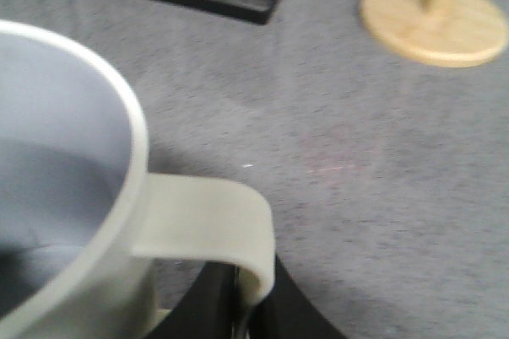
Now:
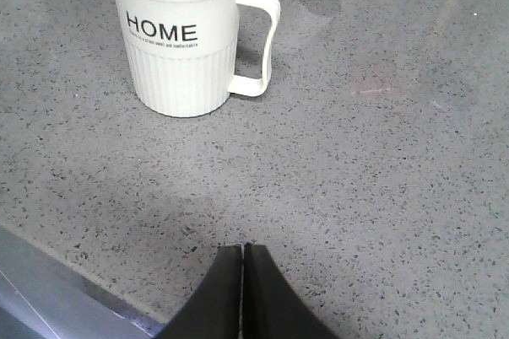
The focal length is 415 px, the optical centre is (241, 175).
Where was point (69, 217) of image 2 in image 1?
out of view
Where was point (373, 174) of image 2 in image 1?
out of view
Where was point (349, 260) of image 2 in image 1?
out of view
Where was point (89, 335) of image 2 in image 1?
out of view
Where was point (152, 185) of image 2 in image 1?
out of view
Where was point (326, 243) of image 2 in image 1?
out of view
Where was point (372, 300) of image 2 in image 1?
out of view
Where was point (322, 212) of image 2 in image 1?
out of view
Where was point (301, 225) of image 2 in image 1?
out of view
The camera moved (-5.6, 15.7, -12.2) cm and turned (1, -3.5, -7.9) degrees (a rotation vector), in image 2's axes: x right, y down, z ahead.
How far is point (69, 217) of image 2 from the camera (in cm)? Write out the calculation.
Same point in image 1: out of view, so can't triangulate
Estimated depth ≈ 25.5 cm
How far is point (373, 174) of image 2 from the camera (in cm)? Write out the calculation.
Same point in image 1: out of view, so can't triangulate
Estimated depth ≈ 28.9 cm
